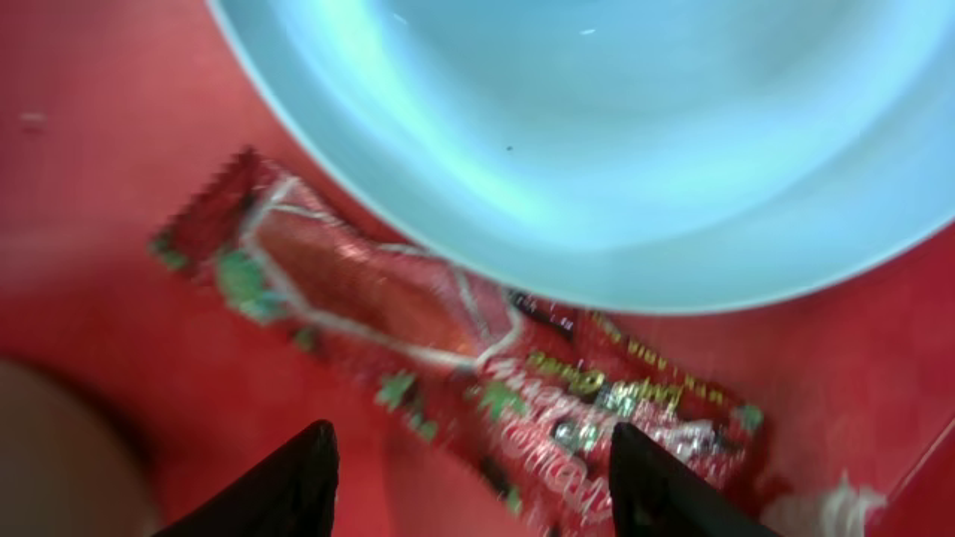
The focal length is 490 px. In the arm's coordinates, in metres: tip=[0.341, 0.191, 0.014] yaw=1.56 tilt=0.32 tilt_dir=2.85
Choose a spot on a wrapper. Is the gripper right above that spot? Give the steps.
Wrapper: at (512, 375)
Where the gripper would land: (463, 397)
Offset right in the picture ≈ 0.012 m
Offset up in the picture ≈ 0.006 m
Picture right, in the arm's axes = (cos(yaw), sin(yaw)) = (cos(1.56), sin(1.56)) = (0.011, 1.000)
Picture up, in the arm's axes = (-sin(yaw), cos(yaw)) = (-1.000, 0.011)
Move = offset right × picture right + offset up × picture up = 0.012 × (0.011, 1.000) + 0.006 × (-1.000, 0.011) = (-0.006, 0.012) m
Target = tip + move = (0.341, 0.191) + (-0.006, 0.012) = (0.335, 0.203) m
Distance to move = √((-0.006)² + 0.012²) = 0.013 m
Lined up (within 0.02 m)? 0.013 < 0.02, so yes
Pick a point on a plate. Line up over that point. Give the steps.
Plate: at (675, 155)
Where the gripper would land: (463, 397)
Offset right in the picture ≈ 0.046 m
Offset up in the picture ≈ 0.059 m
Picture right, in the arm's axes = (cos(yaw), sin(yaw)) = (cos(1.56), sin(1.56)) = (0.011, 1.000)
Picture up, in the arm's axes = (-sin(yaw), cos(yaw)) = (-1.000, 0.011)
Move = offset right × picture right + offset up × picture up = 0.046 × (0.011, 1.000) + 0.059 × (-1.000, 0.011) = (-0.058, 0.047) m
Target = tip + move = (0.341, 0.191) + (-0.058, 0.047) = (0.283, 0.238) m
Distance to move = √((-0.058)² + 0.047²) = 0.075 m
Lined up already (within 0.02 m)? 0.075 ≥ 0.02, so no
